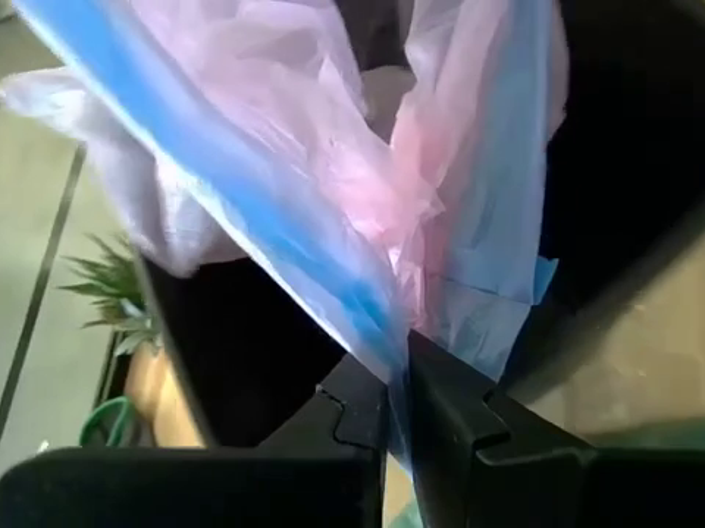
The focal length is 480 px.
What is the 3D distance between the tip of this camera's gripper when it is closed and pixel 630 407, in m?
0.310

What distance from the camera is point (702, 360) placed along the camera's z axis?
332 millimetres

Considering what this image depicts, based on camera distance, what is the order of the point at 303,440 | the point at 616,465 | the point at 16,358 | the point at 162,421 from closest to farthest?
the point at 616,465
the point at 303,440
the point at 162,421
the point at 16,358

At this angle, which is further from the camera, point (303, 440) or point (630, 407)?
point (630, 407)

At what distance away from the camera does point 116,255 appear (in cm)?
45.8

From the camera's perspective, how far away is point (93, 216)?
6.501 feet

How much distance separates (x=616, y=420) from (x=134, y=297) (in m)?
0.408

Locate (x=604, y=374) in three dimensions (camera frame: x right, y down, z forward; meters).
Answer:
(0.186, 0.082, 0.352)

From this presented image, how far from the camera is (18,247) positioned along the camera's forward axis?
6.985ft

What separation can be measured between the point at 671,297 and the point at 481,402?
35.6 cm

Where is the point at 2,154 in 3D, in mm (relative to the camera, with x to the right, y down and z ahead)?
(-1838, -574, 2434)

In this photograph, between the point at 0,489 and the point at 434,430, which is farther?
the point at 434,430

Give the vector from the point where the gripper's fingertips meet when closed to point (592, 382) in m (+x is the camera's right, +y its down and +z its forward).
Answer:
(0.170, 0.068, 0.244)

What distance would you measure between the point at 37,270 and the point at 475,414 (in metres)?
2.398

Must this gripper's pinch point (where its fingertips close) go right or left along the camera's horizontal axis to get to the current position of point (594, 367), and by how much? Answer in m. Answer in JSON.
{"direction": "right", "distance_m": 0.173}

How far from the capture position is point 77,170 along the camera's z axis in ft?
6.984

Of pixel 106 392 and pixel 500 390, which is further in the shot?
pixel 106 392

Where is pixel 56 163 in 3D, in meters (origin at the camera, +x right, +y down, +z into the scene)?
(-1.404, -0.477, 2.212)

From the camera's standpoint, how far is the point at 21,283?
6.676 ft

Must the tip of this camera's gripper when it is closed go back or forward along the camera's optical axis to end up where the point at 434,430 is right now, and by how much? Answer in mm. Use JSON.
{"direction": "back", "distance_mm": 39}

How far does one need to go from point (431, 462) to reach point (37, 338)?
2.242 m

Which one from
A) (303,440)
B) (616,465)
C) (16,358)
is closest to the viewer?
(616,465)

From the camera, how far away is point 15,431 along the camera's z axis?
5.782ft

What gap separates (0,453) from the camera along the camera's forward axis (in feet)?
5.767

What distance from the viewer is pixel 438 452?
0.225ft

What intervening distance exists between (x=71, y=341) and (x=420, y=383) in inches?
81.22
